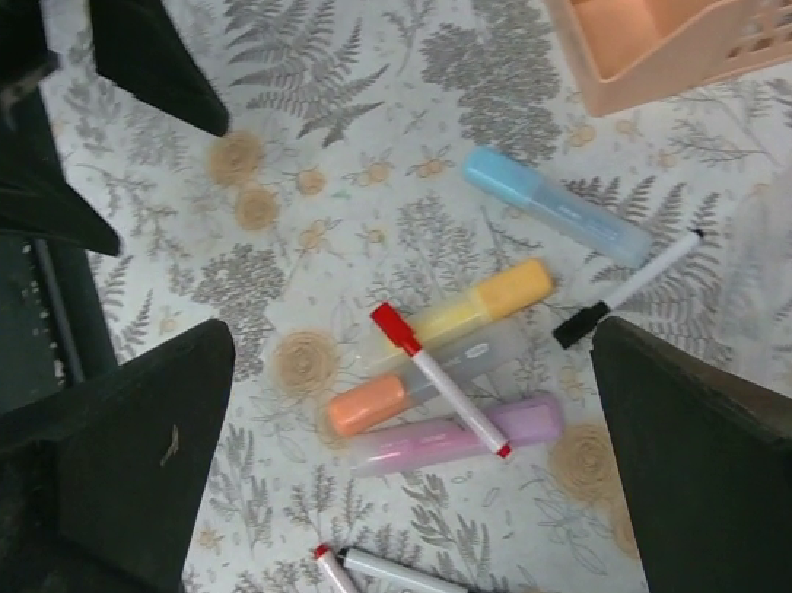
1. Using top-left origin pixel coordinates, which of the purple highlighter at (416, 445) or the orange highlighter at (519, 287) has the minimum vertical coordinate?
the orange highlighter
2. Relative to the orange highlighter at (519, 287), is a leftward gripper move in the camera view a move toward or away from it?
away from
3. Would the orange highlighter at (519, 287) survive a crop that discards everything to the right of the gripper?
no
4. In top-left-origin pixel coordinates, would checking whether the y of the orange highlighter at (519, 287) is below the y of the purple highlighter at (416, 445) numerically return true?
yes
